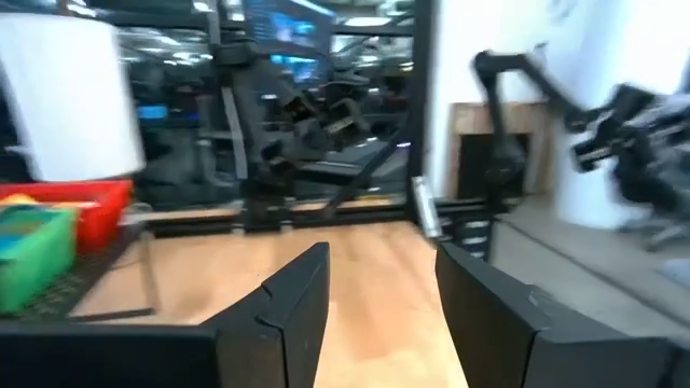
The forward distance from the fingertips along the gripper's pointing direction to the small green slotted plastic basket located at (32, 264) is 19.6 cm.
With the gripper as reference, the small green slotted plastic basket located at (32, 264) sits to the left.
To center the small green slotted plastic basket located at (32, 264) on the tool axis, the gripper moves 31.7 cm left and 12.0 cm down.
